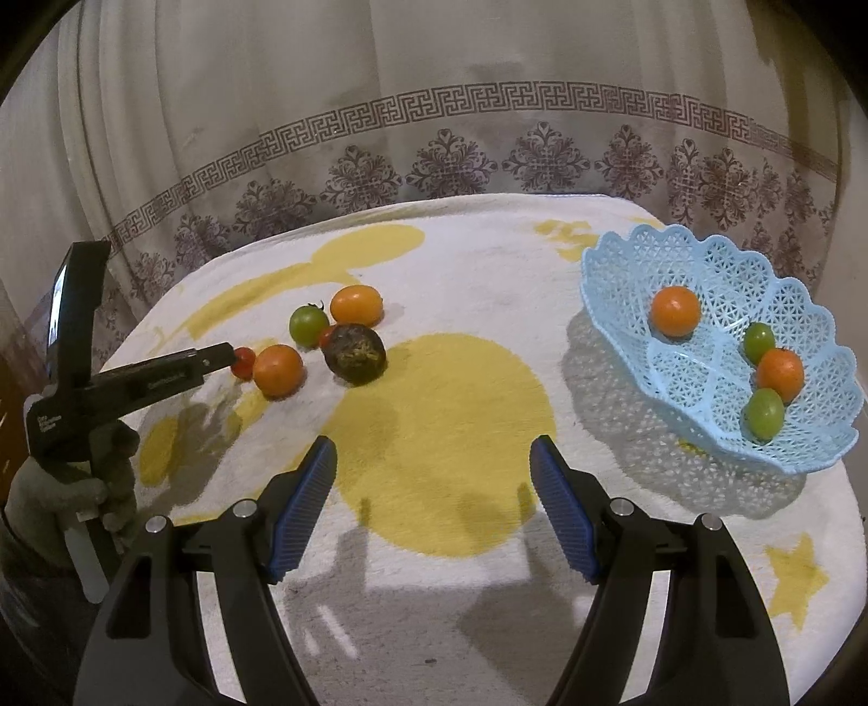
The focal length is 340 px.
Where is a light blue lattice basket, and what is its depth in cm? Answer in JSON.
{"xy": [700, 378], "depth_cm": 16.0}
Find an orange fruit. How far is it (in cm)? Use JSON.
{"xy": [676, 312], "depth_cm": 17.6}
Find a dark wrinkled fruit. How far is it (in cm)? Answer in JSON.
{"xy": [353, 351], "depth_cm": 21.4}
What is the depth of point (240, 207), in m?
0.51
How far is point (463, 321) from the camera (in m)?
0.25
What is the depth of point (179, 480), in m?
0.18
